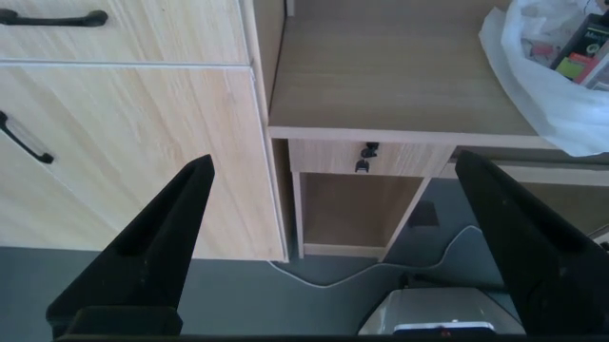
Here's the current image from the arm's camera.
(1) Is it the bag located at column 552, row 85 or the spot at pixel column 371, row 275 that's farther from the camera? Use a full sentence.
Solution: Of the bag located at column 552, row 85 and the spot at pixel column 371, row 275, the more remote from the camera is the spot at pixel column 371, row 275.
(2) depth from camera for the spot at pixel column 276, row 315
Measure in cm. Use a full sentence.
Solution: The distance from the camera to the spot at pixel column 276, row 315 is 102.9 cm.
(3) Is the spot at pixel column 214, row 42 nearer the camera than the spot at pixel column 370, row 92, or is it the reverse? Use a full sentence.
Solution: The nearer to the camera, of the spot at pixel column 214, row 42 and the spot at pixel column 370, row 92, is the spot at pixel column 214, row 42.
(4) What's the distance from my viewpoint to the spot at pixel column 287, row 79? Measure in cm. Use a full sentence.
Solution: The distance from the camera to the spot at pixel column 287, row 79 is 55.8 cm.
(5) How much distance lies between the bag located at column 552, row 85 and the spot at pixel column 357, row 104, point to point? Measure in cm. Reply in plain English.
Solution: Straight-line distance, the bag located at column 552, row 85 to the spot at pixel column 357, row 104: 27.8 cm.
